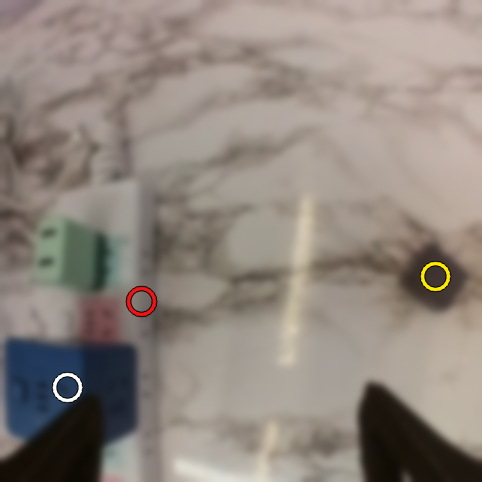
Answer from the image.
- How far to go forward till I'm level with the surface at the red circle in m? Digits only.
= 0.121
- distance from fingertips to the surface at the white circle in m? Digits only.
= 0.099
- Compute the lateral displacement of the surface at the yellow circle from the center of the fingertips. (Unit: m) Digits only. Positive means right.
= 0.122
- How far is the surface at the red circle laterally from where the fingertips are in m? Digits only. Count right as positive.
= -0.056
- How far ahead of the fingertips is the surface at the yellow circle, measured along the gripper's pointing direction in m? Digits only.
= 0.086
